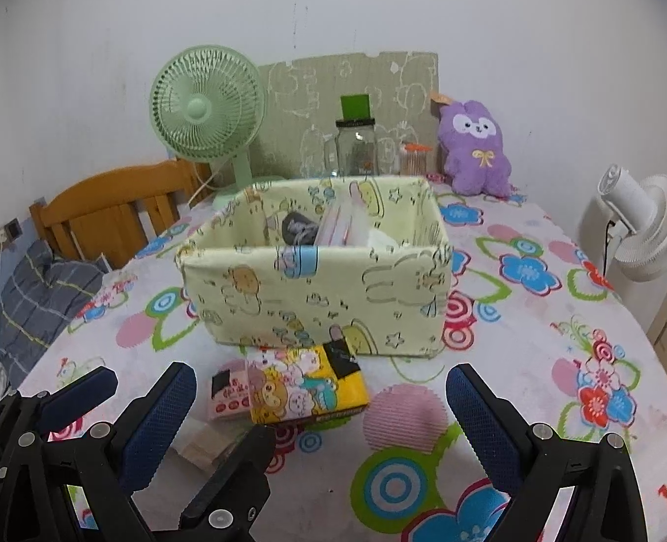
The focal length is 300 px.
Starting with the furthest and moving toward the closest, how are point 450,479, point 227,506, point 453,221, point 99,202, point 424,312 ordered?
1. point 99,202
2. point 453,221
3. point 424,312
4. point 450,479
5. point 227,506

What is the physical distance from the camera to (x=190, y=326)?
0.28 meters

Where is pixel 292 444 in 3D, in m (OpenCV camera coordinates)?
(-0.026, 0.113, 0.174)

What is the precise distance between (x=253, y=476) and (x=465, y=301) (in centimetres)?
25.0

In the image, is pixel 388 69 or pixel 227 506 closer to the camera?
pixel 227 506

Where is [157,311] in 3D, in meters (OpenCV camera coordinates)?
(-0.205, 0.046, 0.309)

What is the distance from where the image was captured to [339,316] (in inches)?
8.12

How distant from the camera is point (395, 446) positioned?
16.6 centimetres

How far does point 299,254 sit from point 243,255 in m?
0.04

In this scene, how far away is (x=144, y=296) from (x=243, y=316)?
0.697ft

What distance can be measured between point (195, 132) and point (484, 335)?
50.1 centimetres

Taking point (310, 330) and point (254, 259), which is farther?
point (310, 330)

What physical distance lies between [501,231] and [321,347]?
0.33 m

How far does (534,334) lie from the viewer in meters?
0.22

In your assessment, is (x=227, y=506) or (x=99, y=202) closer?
(x=227, y=506)

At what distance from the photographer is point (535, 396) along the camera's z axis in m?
0.17

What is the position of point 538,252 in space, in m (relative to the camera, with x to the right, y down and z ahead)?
(0.269, -0.026, 0.331)

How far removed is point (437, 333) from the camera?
20.5 cm

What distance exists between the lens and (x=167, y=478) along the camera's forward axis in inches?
5.78

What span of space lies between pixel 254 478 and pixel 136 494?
0.15m

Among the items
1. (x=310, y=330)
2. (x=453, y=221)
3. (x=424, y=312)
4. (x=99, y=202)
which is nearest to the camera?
(x=424, y=312)

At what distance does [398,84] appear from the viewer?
549 millimetres

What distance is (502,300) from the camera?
0.27 metres
